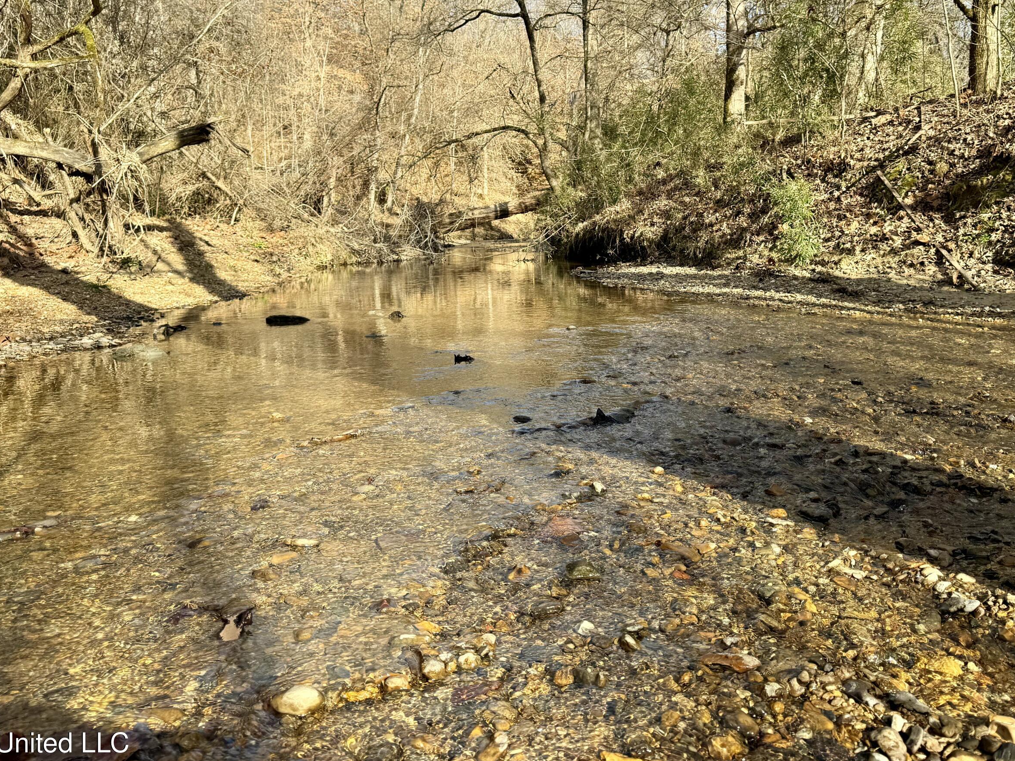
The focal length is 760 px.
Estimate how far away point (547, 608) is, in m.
2.98
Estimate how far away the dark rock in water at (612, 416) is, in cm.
558.6
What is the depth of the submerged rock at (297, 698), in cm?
241.8
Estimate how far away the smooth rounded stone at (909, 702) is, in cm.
234.8
